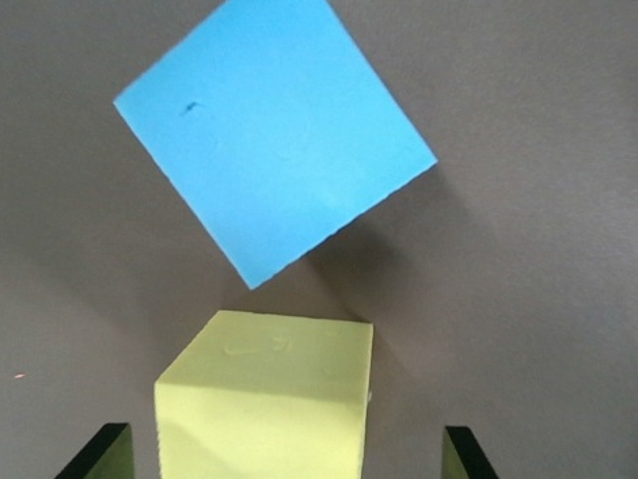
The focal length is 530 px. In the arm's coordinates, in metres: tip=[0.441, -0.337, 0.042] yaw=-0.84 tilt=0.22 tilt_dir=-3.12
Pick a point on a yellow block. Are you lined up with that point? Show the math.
Yellow block: pixel (265, 447)
Going straight down, the gripper lands at: (287, 455)
Error right in the picture ≈ -0.005 m
Error up in the picture ≈ 0.008 m
Picture right, in the arm's axes = (cos(yaw), sin(yaw)) = (cos(-0.84), sin(-0.84)) = (0.667, -0.745)
Picture up, in the arm's axes = (-sin(yaw), cos(yaw)) = (0.745, 0.667)
Move = error right × picture right + error up × picture up = -0.005 × (0.667, -0.745) + 0.008 × (0.745, 0.667) = (0.003, 0.009) m
New position = tip + move = (0.441, -0.337) + (0.003, 0.009) = (0.444, -0.328) m
Distance to move = √(0.003² + 0.009²) = 0.009 m
Lined up (within 0.02 m)? 0.009 < 0.02, so yes
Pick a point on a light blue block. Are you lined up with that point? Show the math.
Light blue block: pixel (273, 109)
Going straight down, the gripper lands at: (287, 455)
Error right in the picture ≈ 0.002 m
Error up in the picture ≈ 0.104 m
Picture right, in the arm's axes = (cos(yaw), sin(yaw)) = (cos(-0.84), sin(-0.84)) = (0.667, -0.745)
Picture up, in the arm's axes = (-sin(yaw), cos(yaw)) = (0.745, 0.667)
Move = error right × picture right + error up × picture up = 0.002 × (0.667, -0.745) + 0.104 × (0.745, 0.667) = (0.079, 0.068) m
New position = tip + move = (0.441, -0.337) + (0.079, 0.068) = (0.520, -0.269) m
Distance to move = √(0.079² + 0.068²) = 0.104 m
Lined up (within 0.02 m)? 0.104 ≥ 0.02, so no
